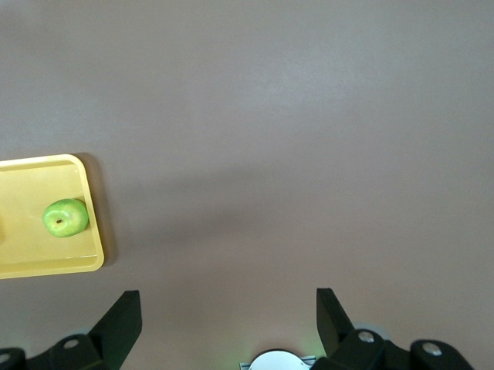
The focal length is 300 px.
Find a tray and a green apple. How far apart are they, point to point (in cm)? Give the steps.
Tray: pixel (33, 183), depth ≈ 65.2 cm
Green apple: pixel (65, 219), depth ≈ 60.1 cm
Difference in the image plane ≈ 12.7 cm
Depth difference = 65.2 − 60.1 = 5.1 cm
Distance = √(difference in the image plane² + depth difference²) = √(12.7² + 5.1²) = 13.7 cm
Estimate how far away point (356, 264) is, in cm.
66.2
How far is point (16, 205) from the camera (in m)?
0.665
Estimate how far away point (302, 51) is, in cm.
57.2
